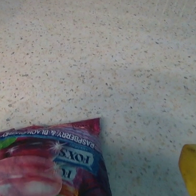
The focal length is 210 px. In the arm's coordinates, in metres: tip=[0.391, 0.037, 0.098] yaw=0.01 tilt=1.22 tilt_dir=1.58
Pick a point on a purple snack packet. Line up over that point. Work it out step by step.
Purple snack packet: pixel (36, 166)
Where the gripper would land: (77, 191)
Gap right in the image ≈ -0.029 m
Gap up in the image ≈ 0.015 m
Image right, in the arm's axes = (cos(yaw), sin(yaw)) = (cos(0.01), sin(0.01)) = (1.000, 0.010)
Image up, in the arm's axes = (-sin(yaw), cos(yaw)) = (-0.010, 1.000)
Move = gap right × image right + gap up × image up = -0.029 × (1.000, 0.010) + 0.015 × (-0.010, 1.000) = (-0.029, 0.015) m
New position = tip + move = (0.391, 0.037) + (-0.029, 0.015) = (0.362, 0.052) m
Distance to move = √((-0.029)² + 0.015²) = 0.033 m
Lined up already (within 0.02 m)? 0.033 ≥ 0.02, so no
